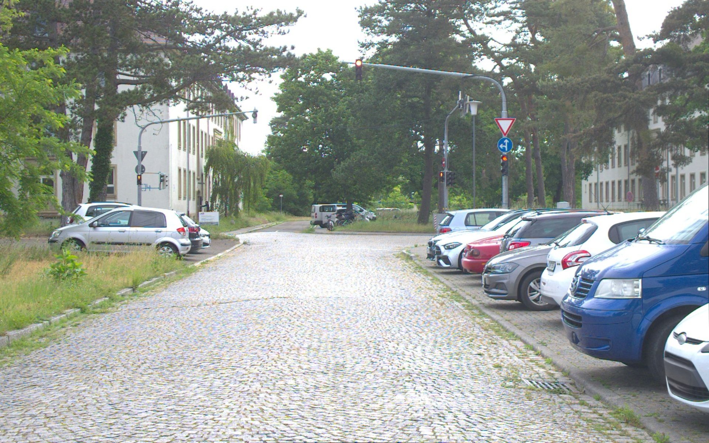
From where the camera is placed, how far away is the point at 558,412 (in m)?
10.2

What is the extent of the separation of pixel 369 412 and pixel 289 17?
150 feet

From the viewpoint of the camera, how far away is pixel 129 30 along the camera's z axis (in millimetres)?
56164

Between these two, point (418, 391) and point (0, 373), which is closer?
point (418, 391)

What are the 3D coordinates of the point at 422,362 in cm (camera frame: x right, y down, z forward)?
(71, 144, 1261)

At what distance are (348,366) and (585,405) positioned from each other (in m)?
2.49

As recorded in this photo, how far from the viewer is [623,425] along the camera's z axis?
966 cm

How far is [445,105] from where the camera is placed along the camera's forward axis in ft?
254

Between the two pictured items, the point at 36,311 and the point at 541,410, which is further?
the point at 36,311

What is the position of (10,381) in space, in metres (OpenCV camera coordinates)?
(-3.14, 1.51, 11.63)

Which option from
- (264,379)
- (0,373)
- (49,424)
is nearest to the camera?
(49,424)

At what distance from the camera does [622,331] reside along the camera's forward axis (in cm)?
1085

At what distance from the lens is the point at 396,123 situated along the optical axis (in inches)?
3083

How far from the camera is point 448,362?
12665mm

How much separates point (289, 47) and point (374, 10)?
26223 millimetres

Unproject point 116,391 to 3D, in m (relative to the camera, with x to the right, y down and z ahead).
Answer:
(-1.99, 1.46, 10.69)

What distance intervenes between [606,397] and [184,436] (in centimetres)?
425

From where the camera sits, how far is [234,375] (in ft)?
37.8

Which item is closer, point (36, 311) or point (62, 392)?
point (62, 392)

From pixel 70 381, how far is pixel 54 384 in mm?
304

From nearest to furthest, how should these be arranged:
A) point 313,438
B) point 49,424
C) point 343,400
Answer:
point 313,438 → point 49,424 → point 343,400

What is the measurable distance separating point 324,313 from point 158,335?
333 centimetres

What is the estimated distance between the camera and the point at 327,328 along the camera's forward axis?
16001 millimetres
